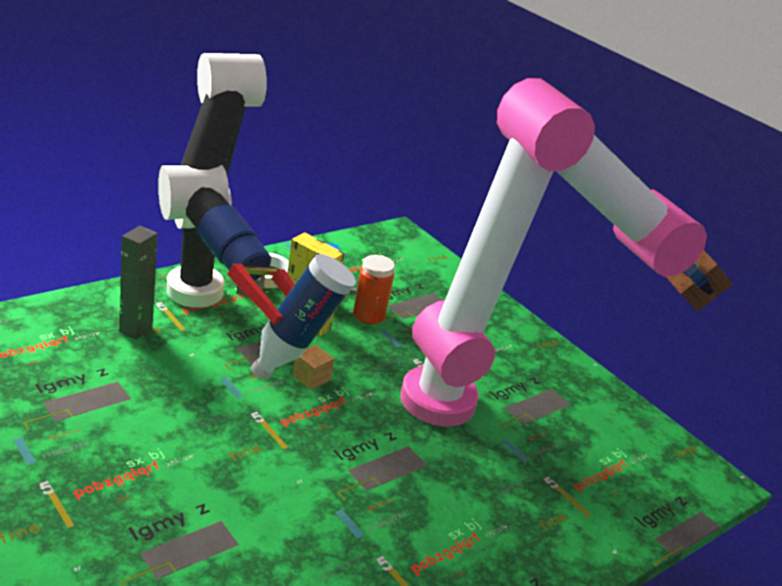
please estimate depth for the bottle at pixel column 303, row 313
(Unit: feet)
About 4.1 ft.
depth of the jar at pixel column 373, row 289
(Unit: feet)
About 5.8 ft.
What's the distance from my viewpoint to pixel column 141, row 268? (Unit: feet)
About 5.2 ft.
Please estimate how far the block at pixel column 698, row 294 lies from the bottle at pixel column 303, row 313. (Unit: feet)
About 2.8 ft.
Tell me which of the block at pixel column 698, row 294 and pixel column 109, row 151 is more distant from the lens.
Pixel column 109, row 151.
